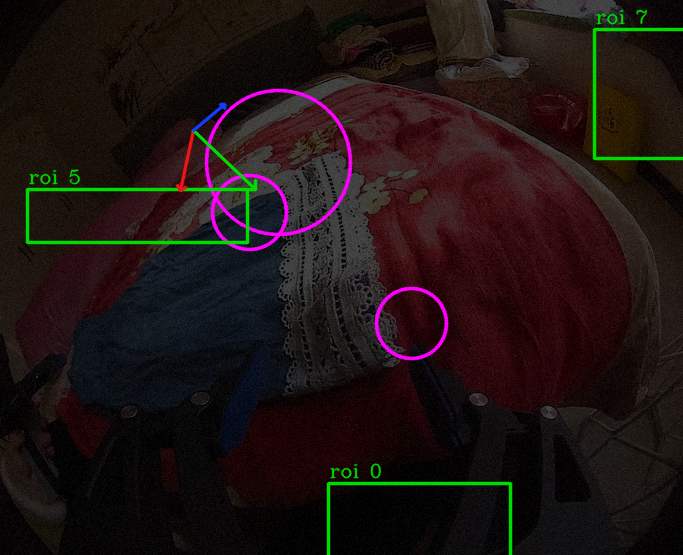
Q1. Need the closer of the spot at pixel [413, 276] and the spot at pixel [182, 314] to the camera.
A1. The nearer one is the spot at pixel [413, 276].

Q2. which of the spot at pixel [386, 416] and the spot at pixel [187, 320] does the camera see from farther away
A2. The spot at pixel [187, 320] is the more distant one.

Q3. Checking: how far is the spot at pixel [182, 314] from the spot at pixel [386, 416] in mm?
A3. Best guess: 198 mm.

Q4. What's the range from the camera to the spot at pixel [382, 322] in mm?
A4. Its depth is about 131 mm.

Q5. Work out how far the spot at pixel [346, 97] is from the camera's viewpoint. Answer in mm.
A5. About 487 mm.

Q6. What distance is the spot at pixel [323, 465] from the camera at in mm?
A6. It's roughly 119 mm from the lens.

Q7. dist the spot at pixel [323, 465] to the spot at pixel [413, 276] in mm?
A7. The distance is about 120 mm.

